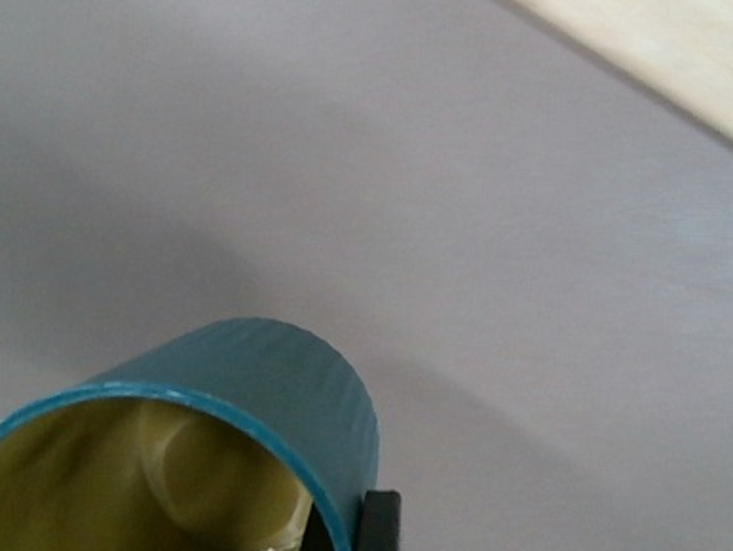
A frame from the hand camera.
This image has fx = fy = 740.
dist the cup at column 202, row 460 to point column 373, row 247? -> Roughly 11.7 cm in a straight line.
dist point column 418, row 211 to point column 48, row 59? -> Roughly 16.8 cm in a straight line.
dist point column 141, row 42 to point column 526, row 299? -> Roughly 19.1 cm in a straight line.
